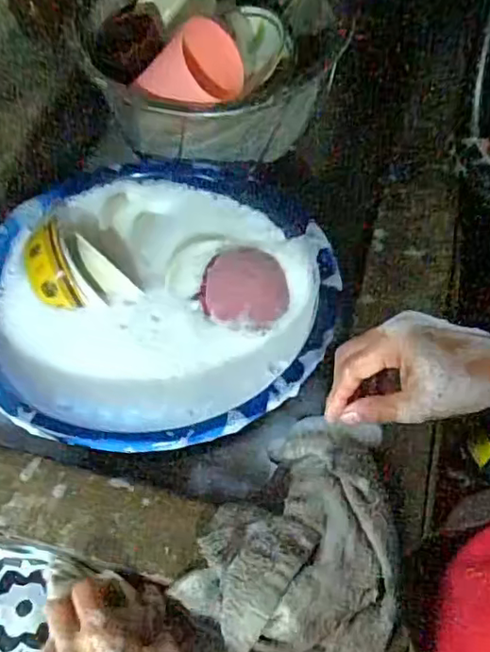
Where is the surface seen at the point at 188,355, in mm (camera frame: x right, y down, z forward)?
(-55, 32, 577)

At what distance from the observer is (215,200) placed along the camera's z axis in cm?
69.9

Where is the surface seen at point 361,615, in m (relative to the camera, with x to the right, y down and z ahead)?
(0.081, 0.203, 0.395)

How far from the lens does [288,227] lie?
0.679 m

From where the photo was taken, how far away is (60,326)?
60.1 centimetres

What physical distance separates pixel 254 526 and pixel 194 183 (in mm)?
418

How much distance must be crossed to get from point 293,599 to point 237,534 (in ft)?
0.209

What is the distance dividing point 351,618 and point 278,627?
52 mm

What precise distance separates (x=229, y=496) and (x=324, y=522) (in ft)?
0.423

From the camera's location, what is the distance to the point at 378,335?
0.419 metres

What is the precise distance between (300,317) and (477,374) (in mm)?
228

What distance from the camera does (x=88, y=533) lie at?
436 millimetres

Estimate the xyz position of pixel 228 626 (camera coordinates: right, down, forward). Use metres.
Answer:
(-0.012, 0.208, 0.386)

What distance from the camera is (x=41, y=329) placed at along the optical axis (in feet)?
1.955

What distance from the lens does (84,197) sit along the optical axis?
2.268 ft

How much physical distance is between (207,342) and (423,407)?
248 millimetres

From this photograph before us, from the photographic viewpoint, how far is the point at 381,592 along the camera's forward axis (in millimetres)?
400

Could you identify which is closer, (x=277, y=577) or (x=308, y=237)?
(x=277, y=577)

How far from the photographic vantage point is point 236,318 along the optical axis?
0.609 metres
